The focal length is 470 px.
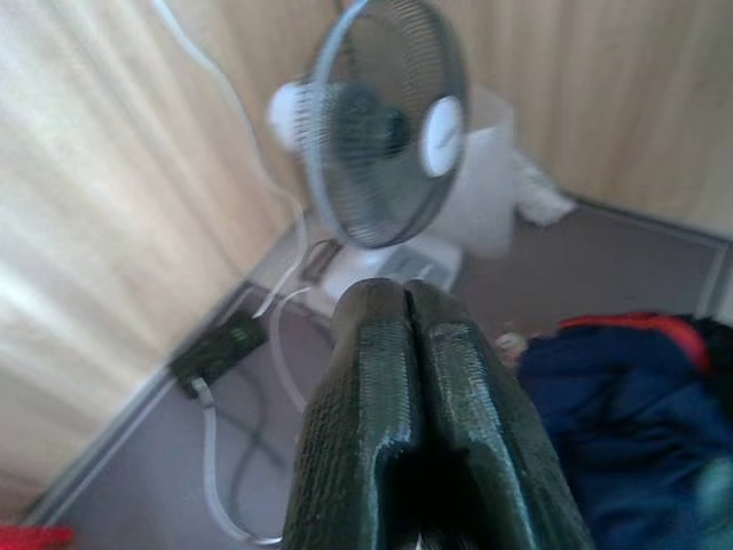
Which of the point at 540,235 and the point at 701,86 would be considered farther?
the point at 540,235

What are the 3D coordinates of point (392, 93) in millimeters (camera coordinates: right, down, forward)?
(28, -244, 637)

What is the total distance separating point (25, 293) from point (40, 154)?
208 millimetres

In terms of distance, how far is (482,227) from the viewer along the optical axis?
36.70 inches

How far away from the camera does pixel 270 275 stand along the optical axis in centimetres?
106.2

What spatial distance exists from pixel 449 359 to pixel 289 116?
68.2 cm

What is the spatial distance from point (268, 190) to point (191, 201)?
19.5 cm

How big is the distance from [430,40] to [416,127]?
0.413 feet

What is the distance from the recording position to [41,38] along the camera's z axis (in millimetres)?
592

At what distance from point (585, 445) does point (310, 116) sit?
43.7 cm

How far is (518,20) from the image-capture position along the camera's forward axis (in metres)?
0.798

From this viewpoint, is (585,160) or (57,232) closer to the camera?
(57,232)

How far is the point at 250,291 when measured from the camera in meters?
1.045

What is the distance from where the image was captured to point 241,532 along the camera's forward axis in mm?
750

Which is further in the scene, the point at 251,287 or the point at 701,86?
the point at 251,287

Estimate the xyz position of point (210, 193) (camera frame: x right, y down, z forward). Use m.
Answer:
(-0.311, -0.153, 0.898)

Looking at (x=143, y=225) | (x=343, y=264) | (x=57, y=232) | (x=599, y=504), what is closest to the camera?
(x=599, y=504)

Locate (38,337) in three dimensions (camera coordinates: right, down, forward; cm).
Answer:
(-52.1, 10.2, 72.7)

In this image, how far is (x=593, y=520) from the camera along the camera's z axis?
412 millimetres

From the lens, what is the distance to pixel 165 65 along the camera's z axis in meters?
0.735

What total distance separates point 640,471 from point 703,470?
0.153ft

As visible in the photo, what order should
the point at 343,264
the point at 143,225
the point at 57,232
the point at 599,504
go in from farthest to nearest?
the point at 343,264, the point at 143,225, the point at 57,232, the point at 599,504

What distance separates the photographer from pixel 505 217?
93.5cm
